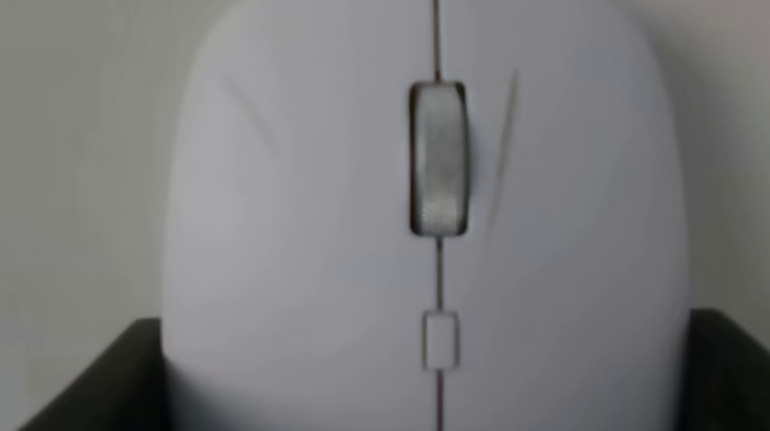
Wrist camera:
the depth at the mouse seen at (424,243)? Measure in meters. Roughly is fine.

0.10

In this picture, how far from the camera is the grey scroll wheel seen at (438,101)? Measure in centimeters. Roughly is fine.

10

